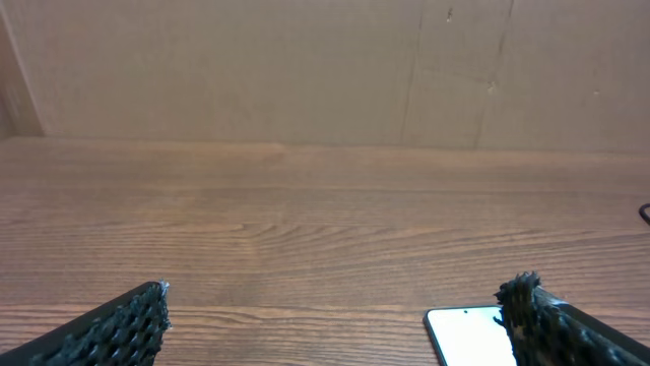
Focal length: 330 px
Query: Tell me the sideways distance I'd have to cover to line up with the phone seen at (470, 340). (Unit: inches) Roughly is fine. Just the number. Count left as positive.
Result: -5
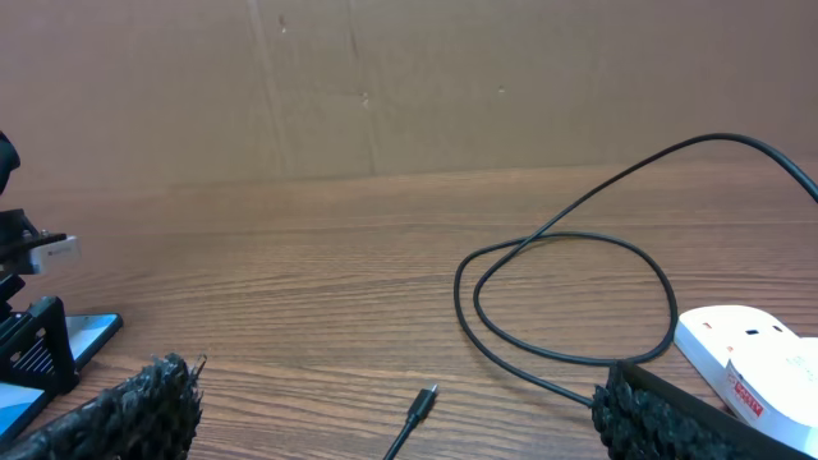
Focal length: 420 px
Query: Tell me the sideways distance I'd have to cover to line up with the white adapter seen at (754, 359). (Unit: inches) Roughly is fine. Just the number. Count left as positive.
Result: -8
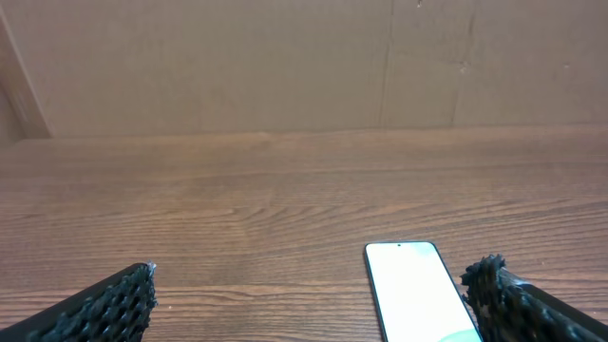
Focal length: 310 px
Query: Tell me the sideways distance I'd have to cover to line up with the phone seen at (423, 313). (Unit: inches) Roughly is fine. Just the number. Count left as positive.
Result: -4
